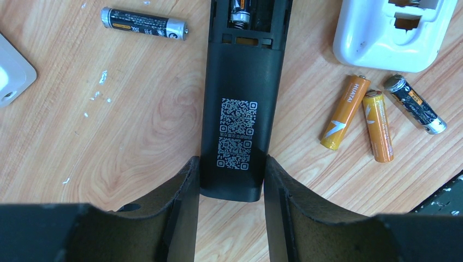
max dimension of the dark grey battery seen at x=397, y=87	44 millimetres
